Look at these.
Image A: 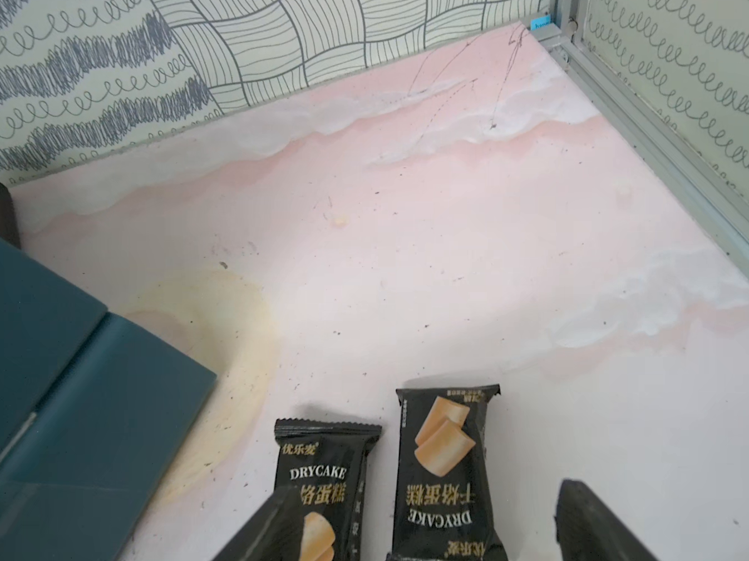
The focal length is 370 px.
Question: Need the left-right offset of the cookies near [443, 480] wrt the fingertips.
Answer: The off-center distance of the cookies near [443, 480] from the gripper centerline is 0.7 centimetres to the right.

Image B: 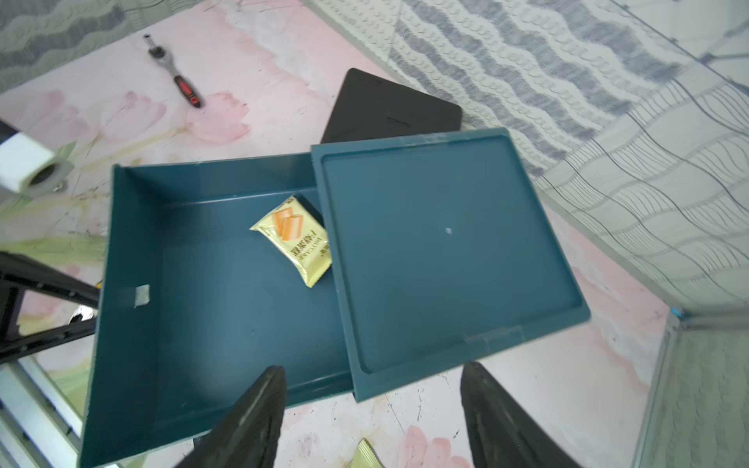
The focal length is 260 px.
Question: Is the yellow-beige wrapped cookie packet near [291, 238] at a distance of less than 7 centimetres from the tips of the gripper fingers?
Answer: no

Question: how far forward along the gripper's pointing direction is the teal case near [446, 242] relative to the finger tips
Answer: Along the tool axis, the teal case near [446, 242] sits beyond the tool tip by 12.7 centimetres.

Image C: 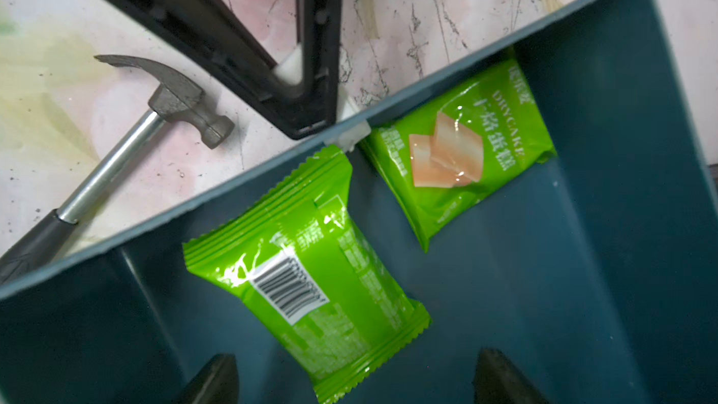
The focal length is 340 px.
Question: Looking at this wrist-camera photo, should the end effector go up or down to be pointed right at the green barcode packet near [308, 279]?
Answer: The gripper, to aim squarely at the green barcode packet near [308, 279], must move in the image up.

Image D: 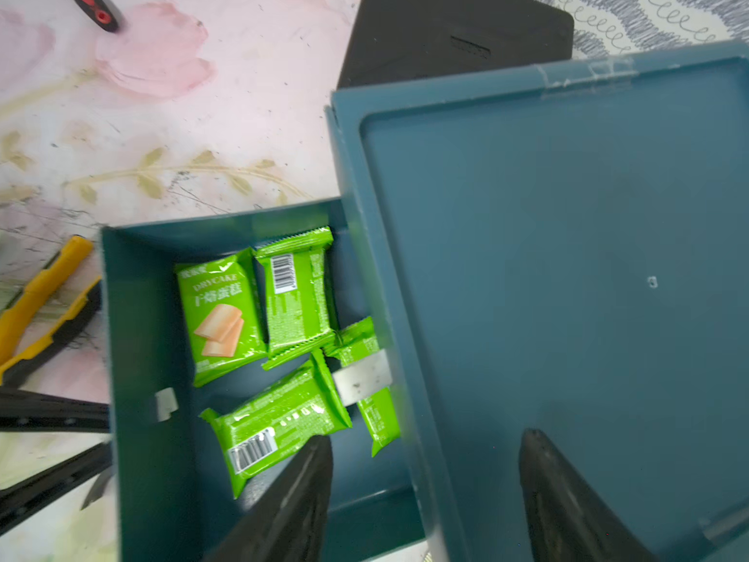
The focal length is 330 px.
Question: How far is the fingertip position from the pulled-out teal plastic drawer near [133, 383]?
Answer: The pulled-out teal plastic drawer near [133, 383] is located 17.7 centimetres from the end effector's fingertips.

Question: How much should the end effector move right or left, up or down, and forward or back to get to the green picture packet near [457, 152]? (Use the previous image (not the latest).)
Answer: To touch the green picture packet near [457, 152], the robot must shift its gripper 3.8 centimetres to the right, 3.8 centimetres up and 5.8 centimetres forward.

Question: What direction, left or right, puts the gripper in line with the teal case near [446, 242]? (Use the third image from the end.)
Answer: The teal case near [446, 242] lies to the gripper's right.

